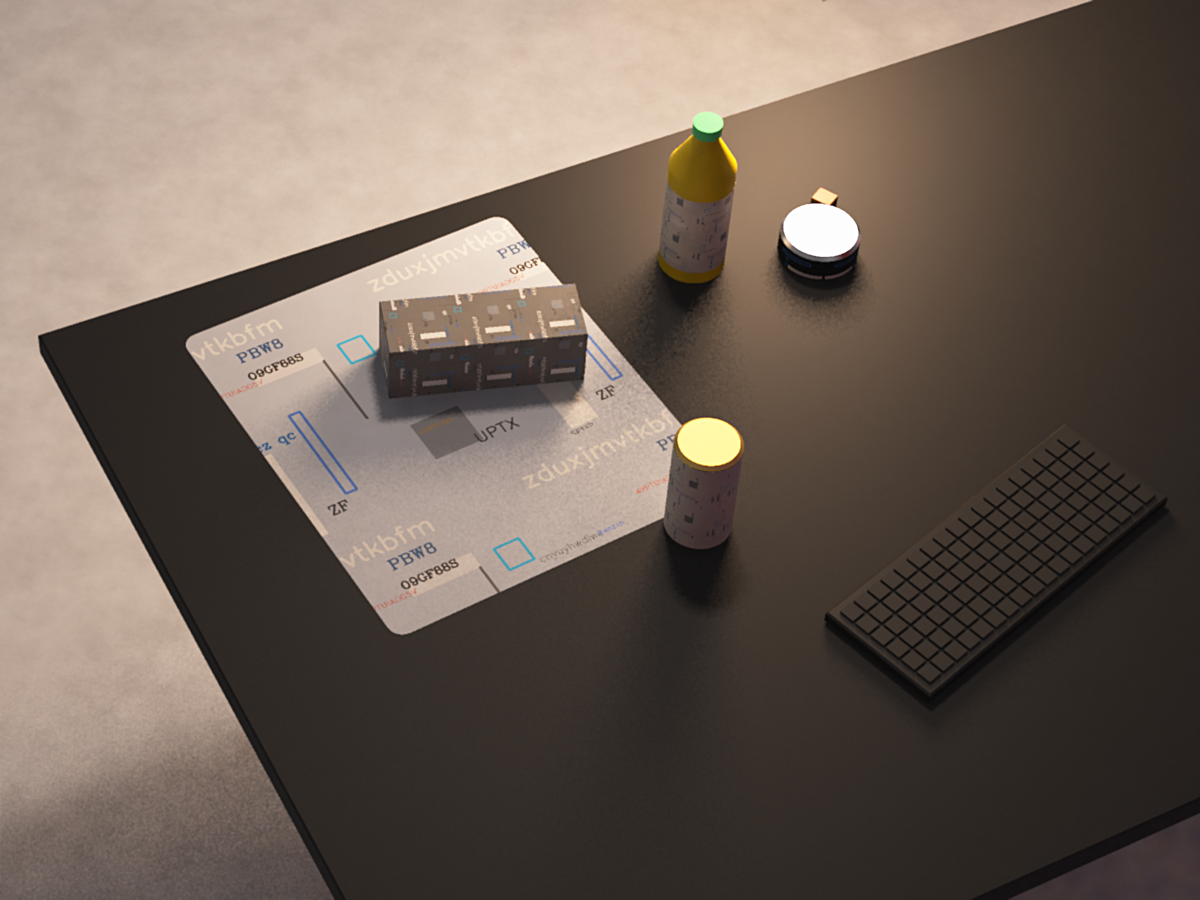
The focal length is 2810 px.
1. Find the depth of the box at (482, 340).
~2.76 metres
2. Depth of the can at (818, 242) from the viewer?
~2.92 metres
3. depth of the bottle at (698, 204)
~2.84 metres
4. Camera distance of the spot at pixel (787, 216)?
~2.95 metres
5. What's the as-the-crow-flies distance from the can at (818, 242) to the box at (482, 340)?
~0.40 metres
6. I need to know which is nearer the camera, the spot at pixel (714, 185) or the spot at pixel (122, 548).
The spot at pixel (714, 185)
